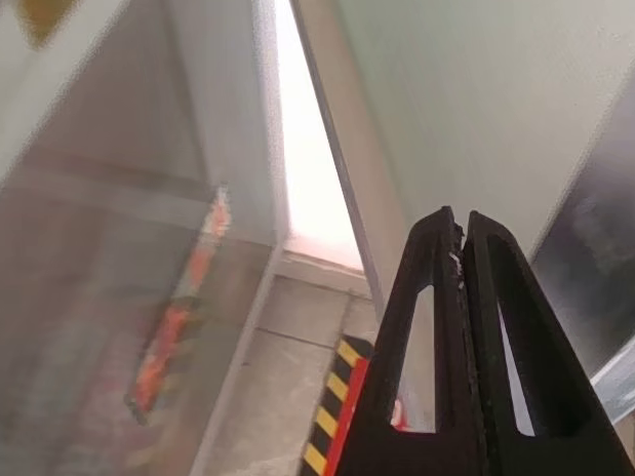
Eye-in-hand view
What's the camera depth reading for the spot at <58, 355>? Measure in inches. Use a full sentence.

The depth at the spot at <58, 355> is 20.4 inches.

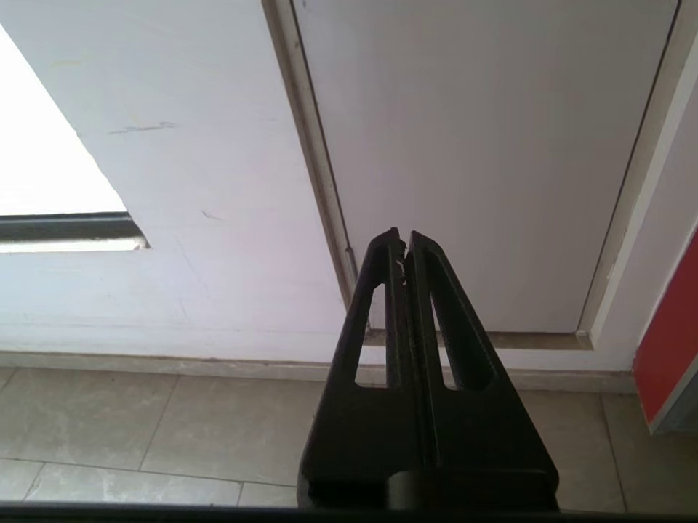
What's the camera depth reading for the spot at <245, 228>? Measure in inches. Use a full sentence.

The depth at the spot at <245, 228> is 38.2 inches.

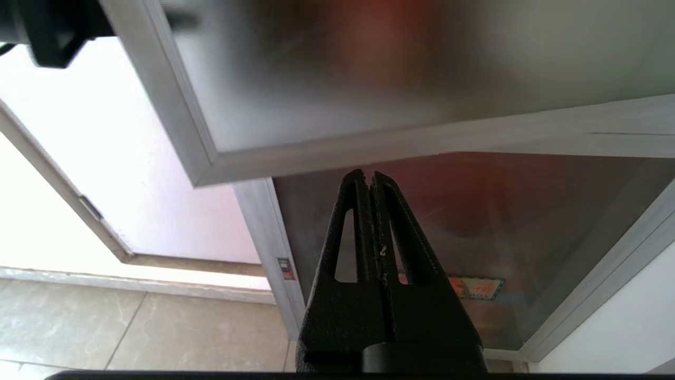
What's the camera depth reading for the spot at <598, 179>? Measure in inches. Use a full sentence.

The depth at the spot at <598, 179> is 17.7 inches.

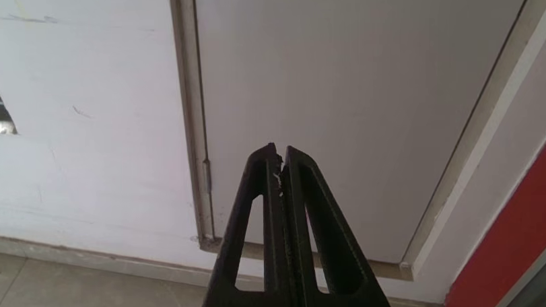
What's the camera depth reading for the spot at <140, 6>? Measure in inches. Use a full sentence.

The depth at the spot at <140, 6> is 28.8 inches.

